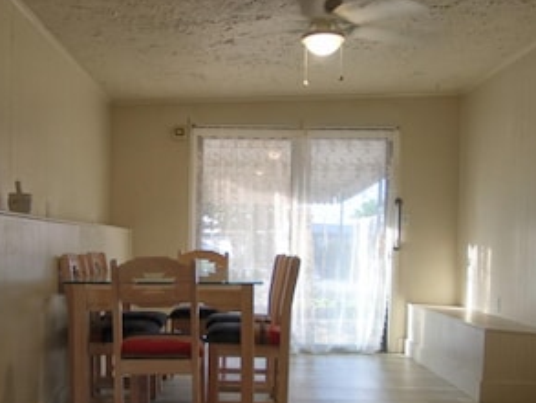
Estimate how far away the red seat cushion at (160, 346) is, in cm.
282.8
